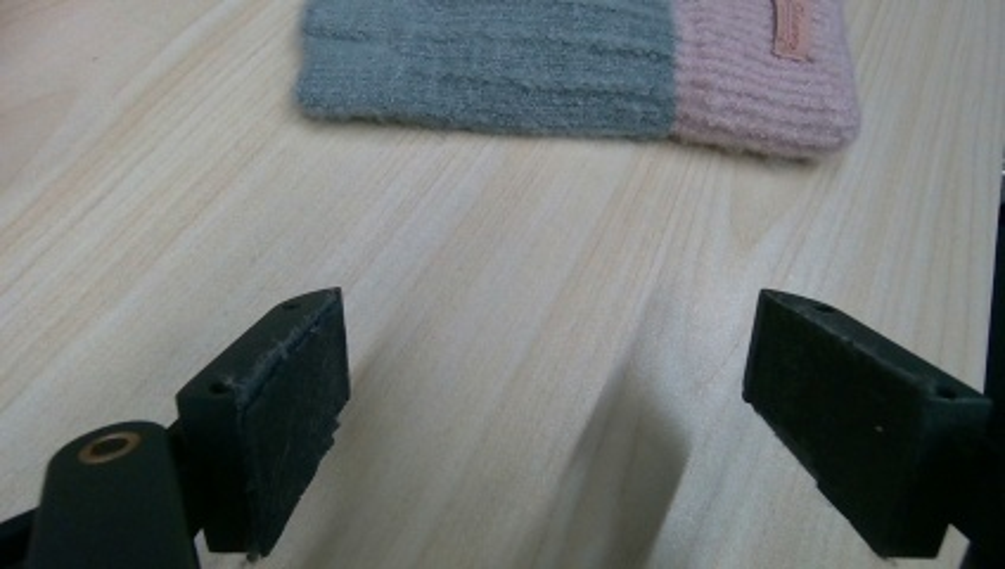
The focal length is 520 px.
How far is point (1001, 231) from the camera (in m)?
0.157
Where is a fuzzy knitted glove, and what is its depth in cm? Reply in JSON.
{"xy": [570, 67], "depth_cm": 13.7}
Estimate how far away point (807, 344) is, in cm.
7.9
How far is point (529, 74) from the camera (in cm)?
13.6
